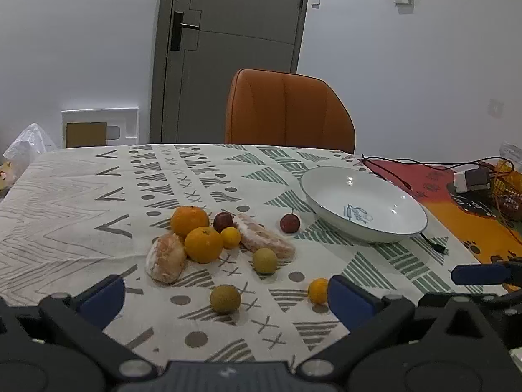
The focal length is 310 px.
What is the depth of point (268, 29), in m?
1.66
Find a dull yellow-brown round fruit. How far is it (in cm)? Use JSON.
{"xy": [224, 297], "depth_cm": 25.8}
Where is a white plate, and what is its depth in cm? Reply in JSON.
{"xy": [366, 206], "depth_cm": 47.2}
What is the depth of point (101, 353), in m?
0.06
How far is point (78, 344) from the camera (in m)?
0.06
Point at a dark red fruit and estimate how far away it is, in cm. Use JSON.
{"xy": [289, 223], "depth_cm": 38.5}
